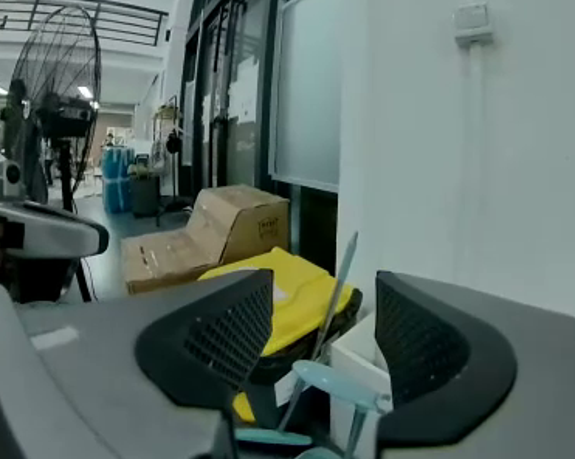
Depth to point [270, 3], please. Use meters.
The camera is separated from point [270, 3] by 1.078 meters.
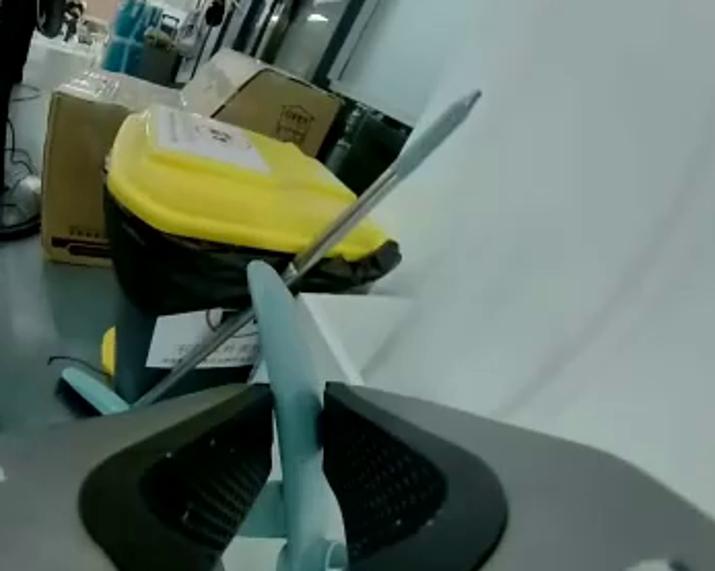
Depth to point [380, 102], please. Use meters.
The camera is separated from point [380, 102] by 0.965 meters.
